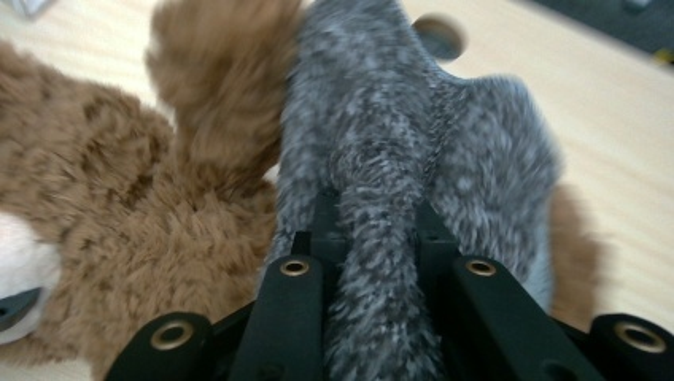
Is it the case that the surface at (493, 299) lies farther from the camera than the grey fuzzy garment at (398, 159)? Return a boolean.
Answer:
false
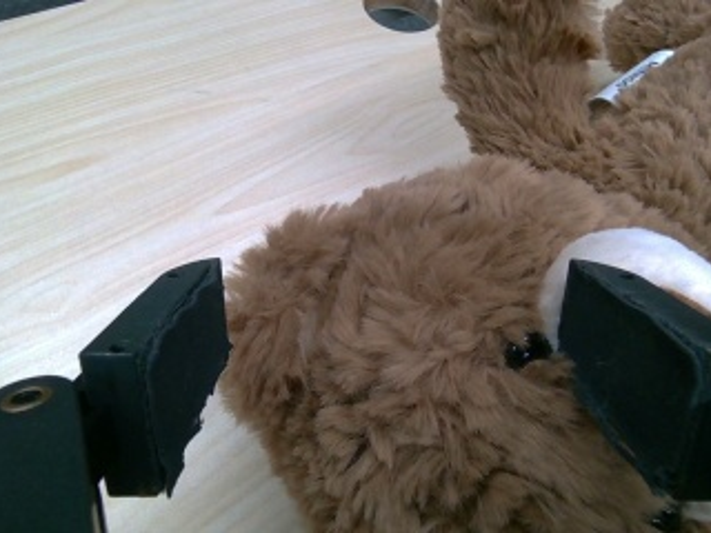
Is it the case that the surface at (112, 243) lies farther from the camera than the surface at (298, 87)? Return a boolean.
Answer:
false
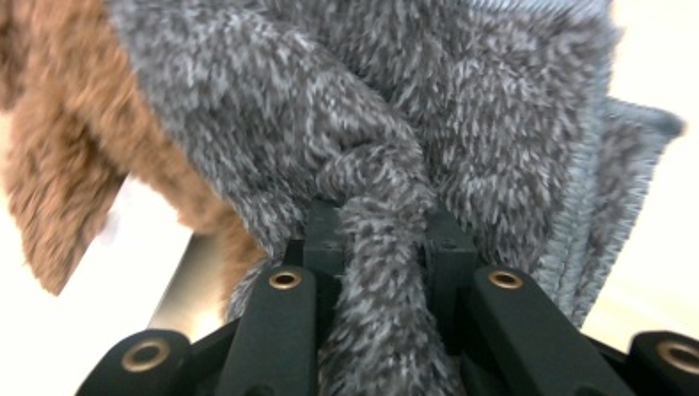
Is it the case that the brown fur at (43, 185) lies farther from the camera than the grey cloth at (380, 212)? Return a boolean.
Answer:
true
